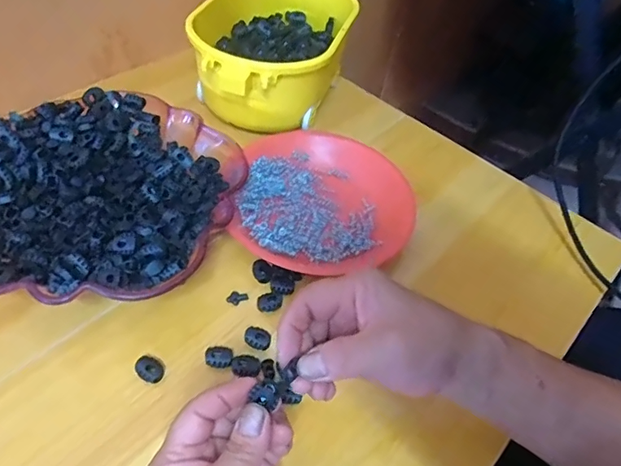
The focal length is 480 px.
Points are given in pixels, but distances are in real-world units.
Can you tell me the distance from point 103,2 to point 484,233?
51.8 cm

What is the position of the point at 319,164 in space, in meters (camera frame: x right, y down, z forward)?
(0.010, -0.076, 0.534)

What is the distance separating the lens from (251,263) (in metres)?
0.438

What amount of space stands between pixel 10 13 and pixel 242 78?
263mm

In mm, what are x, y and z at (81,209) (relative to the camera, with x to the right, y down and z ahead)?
(-203, -21, 416)

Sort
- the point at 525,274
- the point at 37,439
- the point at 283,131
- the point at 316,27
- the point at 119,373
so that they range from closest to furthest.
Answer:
the point at 37,439 → the point at 119,373 → the point at 525,274 → the point at 283,131 → the point at 316,27

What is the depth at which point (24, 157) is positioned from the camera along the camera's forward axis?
0.420 meters

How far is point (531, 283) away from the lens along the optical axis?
48.5cm

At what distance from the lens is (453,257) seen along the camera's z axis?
0.503 meters

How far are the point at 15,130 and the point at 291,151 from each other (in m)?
0.274

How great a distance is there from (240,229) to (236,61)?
0.573 feet

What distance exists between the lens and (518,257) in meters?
0.496

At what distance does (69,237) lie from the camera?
395 mm

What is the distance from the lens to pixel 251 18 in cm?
64.7

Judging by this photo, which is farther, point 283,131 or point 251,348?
point 283,131

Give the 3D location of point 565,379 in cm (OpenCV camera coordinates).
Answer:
(15.8, 9.1, 30.0)

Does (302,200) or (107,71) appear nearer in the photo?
(302,200)

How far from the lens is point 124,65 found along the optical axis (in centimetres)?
61.0

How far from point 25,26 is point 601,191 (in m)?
1.359

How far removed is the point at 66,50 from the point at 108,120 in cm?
15.9

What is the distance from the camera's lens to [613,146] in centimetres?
123.0

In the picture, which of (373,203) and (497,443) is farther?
(373,203)

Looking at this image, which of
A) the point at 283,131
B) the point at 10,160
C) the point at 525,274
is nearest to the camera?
the point at 10,160
